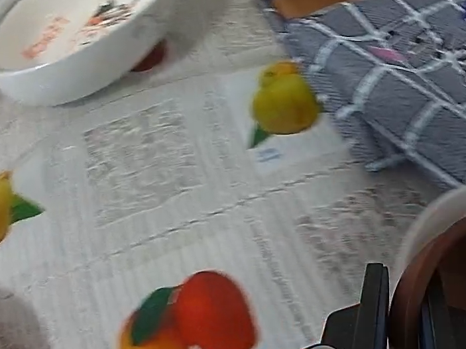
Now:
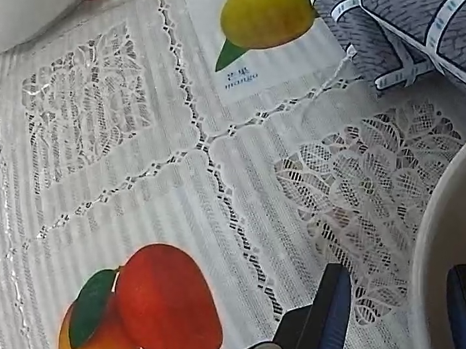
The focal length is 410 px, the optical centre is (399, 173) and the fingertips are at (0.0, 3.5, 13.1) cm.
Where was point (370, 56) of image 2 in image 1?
[365, 147]
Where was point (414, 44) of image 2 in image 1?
[395, 141]
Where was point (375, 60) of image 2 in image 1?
[368, 150]
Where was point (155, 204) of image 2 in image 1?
[206, 242]
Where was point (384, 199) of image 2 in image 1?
[373, 247]
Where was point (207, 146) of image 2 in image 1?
[246, 204]
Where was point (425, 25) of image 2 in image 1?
[403, 130]
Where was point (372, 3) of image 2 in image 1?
[367, 111]
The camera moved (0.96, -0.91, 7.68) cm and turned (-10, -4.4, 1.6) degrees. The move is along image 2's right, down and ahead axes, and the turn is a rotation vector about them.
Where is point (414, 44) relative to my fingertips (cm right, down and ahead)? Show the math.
In image 1: (395, 141)
Lens distortion: too large to triangulate
Estimated depth ≈ 15.2 cm
Right of the camera ≈ 0.6 cm
Down from the camera ≈ -5.0 cm
From the fingertips = (right, down, depth) - fingertips = (0.6, -5.0, 15.2) - (0.0, 3.5, 13.1) = (0.6, -8.5, 2.1) cm
Between the fingers? no
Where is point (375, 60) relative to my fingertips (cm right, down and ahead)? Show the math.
In image 1: (368, 150)
Lens distortion: small
Corrected for the turn = (368, 150) rotated by (10, 4.4, -1.6) degrees = (398, 77)
Parallax in x = 398 - 375 = 23 px
Pixels from centre = 398 - 399 = -1 px
Depth = (focal length · move right - pixels from centre · move ahead) / parallax = (410 · 0.96 - (-1) · 7.68) / 23 = (393.6 - (-7.68)) / 23 = 401.28 / 23 = 17.4 cm
Right of the camera ≈ -1.1 cm
Down from the camera ≈ -5.0 cm
From the fingertips = (right, down, depth) - fingertips = (-1.1, -5.0, 17.4) - (0.0, 3.5, 13.1) = (-1.1, -8.5, 4.3) cm
Between the fingers? no
